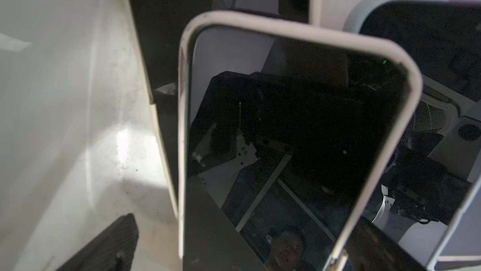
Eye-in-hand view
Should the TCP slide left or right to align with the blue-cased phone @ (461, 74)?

For the blue-cased phone @ (461, 74), it's right.

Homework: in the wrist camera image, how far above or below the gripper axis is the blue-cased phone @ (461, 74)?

Nudge it 61 mm up.

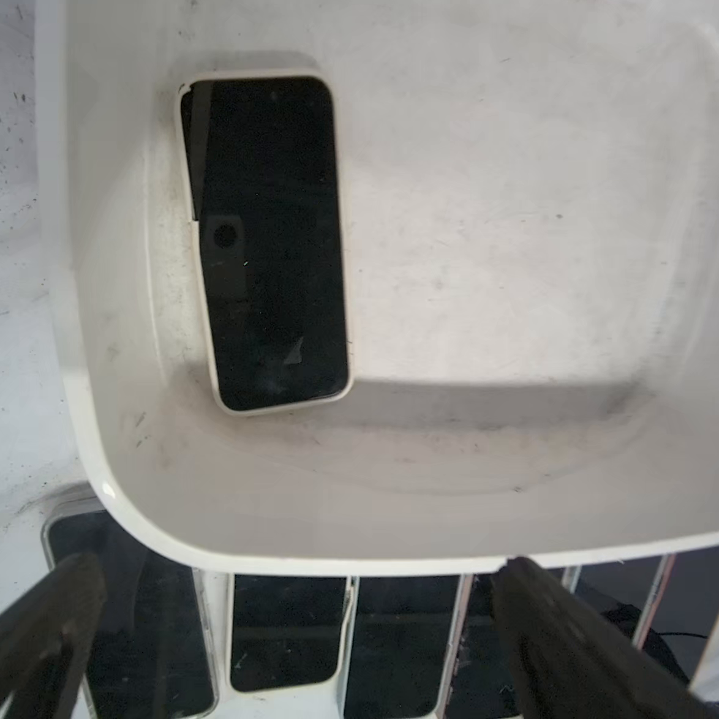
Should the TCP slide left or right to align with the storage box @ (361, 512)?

For the storage box @ (361, 512), it's right.

